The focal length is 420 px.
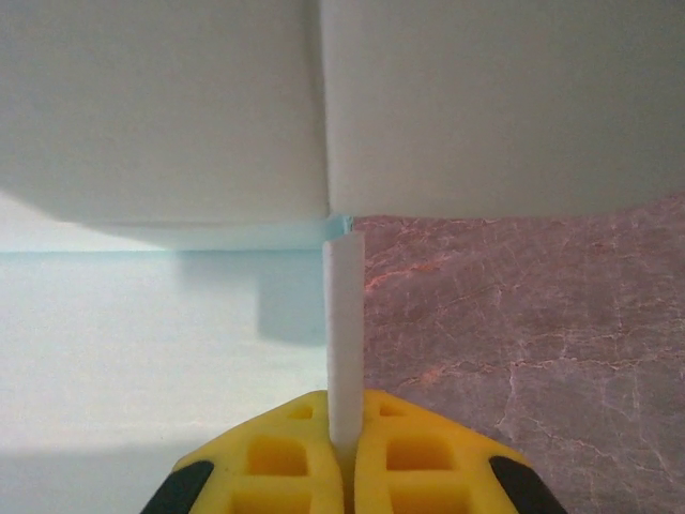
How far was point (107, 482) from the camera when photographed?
0.118 metres

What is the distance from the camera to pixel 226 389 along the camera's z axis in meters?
0.116

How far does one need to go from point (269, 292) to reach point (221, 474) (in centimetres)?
5.8

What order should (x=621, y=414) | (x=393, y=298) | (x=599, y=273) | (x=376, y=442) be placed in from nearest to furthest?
(x=376, y=442) → (x=621, y=414) → (x=599, y=273) → (x=393, y=298)

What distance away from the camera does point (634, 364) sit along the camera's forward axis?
0.245m

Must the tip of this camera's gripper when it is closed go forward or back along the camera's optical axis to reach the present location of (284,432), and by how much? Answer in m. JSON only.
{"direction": "back", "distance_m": 0.020}

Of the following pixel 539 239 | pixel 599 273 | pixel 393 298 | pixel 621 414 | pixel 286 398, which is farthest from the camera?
pixel 393 298

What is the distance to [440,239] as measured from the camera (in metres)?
0.382

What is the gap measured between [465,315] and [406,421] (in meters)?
0.265

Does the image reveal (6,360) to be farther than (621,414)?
No

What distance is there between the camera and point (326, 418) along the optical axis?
0.252 feet

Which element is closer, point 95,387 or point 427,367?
point 95,387

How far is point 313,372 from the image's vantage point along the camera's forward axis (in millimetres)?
113

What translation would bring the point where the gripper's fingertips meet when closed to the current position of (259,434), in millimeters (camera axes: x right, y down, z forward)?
(-16, -4, -21)

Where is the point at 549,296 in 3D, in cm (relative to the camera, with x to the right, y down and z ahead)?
(14.4, 3.0, 29.5)

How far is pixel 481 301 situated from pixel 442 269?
0.162 ft

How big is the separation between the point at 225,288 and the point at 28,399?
67 mm

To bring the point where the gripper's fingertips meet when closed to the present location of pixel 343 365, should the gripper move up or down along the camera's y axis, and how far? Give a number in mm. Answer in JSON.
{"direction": "up", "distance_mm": 17}

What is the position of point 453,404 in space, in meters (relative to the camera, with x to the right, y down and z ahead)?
(0.076, 0.107, 0.296)

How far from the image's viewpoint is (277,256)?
11.5 cm

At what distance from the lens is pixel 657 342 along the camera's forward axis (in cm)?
24.4

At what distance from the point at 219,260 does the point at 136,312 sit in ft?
0.094

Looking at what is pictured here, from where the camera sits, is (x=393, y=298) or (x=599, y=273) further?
(x=393, y=298)

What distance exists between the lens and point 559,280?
0.977 feet

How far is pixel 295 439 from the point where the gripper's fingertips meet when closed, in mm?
24

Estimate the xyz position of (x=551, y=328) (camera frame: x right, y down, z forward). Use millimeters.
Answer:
(140, 51, 284)

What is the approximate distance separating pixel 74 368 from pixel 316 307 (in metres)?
0.073
